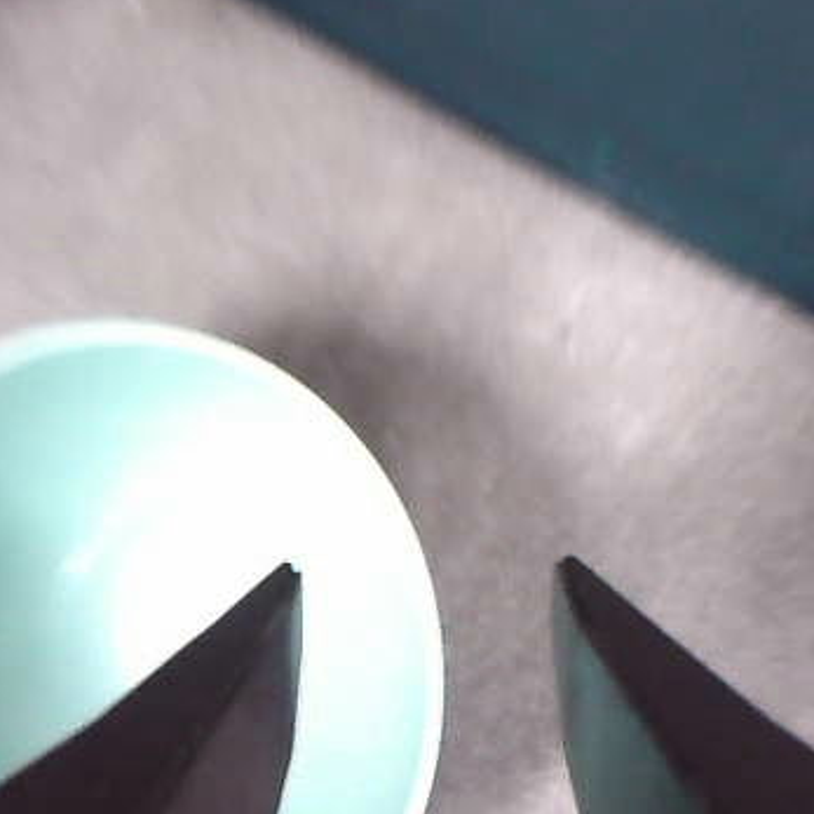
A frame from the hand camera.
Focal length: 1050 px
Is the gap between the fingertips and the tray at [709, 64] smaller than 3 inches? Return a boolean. false
